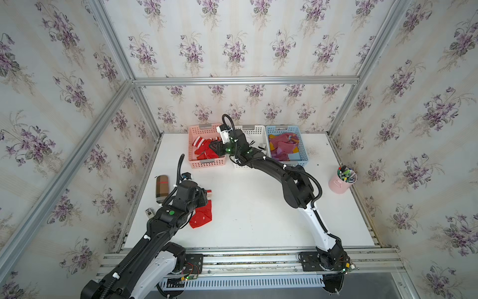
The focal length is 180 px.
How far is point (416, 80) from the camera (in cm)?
70.6
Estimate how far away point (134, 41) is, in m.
0.823
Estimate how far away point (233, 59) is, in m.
0.915
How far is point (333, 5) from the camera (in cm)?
76.0
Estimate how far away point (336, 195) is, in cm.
94.1
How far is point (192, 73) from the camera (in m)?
0.958
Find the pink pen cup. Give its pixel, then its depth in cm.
(340, 183), 87.7 cm
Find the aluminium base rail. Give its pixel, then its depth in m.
(239, 260), 0.756 m
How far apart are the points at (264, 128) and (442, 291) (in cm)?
96.7
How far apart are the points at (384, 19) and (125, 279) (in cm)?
127.7
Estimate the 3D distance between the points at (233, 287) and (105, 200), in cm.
64.0
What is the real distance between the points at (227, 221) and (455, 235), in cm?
79.4
